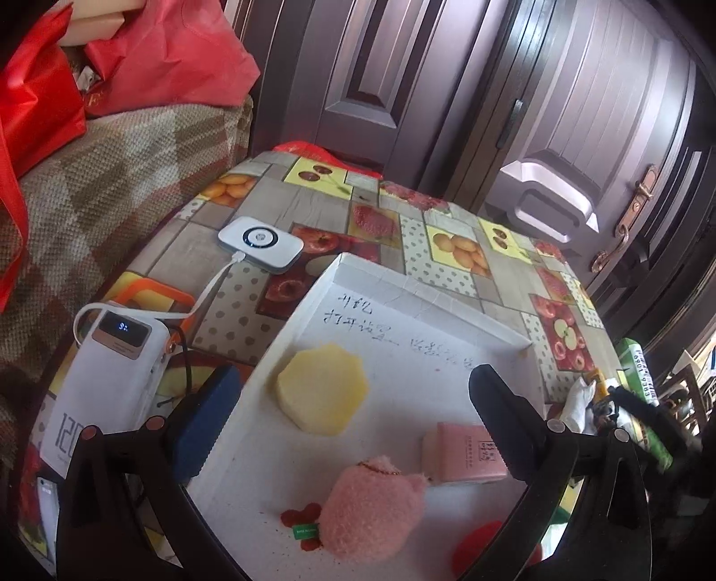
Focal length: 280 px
Does the camera see pixel (383, 518) at a greater distance than the yellow hexagonal sponge near (321, 393)? Answer in JSON.
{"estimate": false}
From this vantage point, how far off is the pink plush toy near (372, 507), in inches? Answer in JSON.
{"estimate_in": 4.9}
Give me the range from the camera to pixel (494, 332). I need it in inches. Answer in JSON.
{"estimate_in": 11.2}
